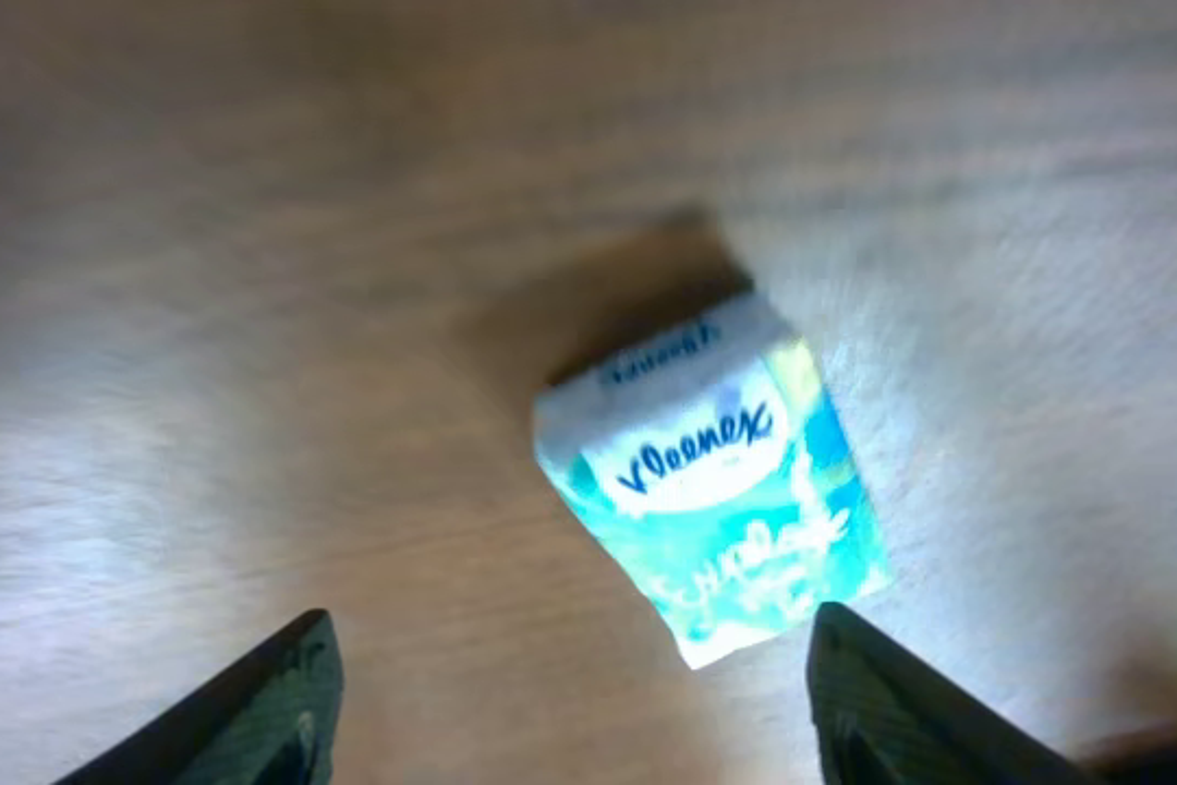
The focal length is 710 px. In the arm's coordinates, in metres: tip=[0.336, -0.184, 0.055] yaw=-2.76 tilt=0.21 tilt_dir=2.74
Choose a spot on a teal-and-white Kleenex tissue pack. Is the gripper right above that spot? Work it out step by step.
Teal-and-white Kleenex tissue pack: pixel (692, 448)
Where the gripper would land: (537, 434)
Error right in the image ≈ 0.027 m
Error up in the image ≈ 0.002 m
Image right, in the arm's axes = (cos(yaw), sin(yaw)) = (cos(-2.76), sin(-2.76)) = (-0.928, -0.372)
Image up, in the arm's axes = (-sin(yaw), cos(yaw)) = (0.372, -0.928)
Move = error right × image right + error up × image up = 0.027 × (-0.928, -0.372) + 0.002 × (0.372, -0.928) = (-0.024, -0.012) m
Target = tip + move = (0.336, -0.184) + (-0.024, -0.012) = (0.312, -0.196) m
Length of the move = √((-0.024)² + (-0.012)²) = 0.027 m
Lined up (within 0.02 m)? 0.027 ≥ 0.02, so no
